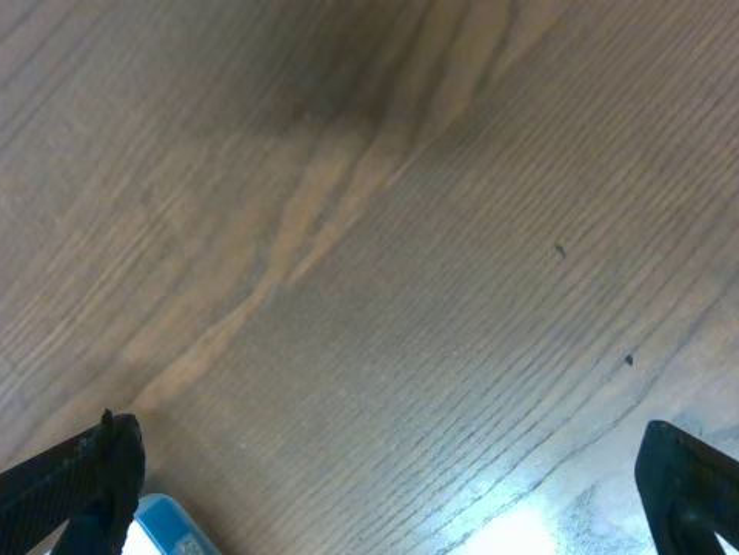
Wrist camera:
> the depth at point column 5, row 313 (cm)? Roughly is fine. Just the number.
32
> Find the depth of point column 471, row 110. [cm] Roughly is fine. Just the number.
25
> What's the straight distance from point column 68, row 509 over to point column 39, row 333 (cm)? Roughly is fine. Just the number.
29
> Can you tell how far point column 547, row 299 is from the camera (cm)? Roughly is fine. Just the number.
24
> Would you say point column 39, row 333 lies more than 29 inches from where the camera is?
No
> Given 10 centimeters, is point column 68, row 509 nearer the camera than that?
Yes
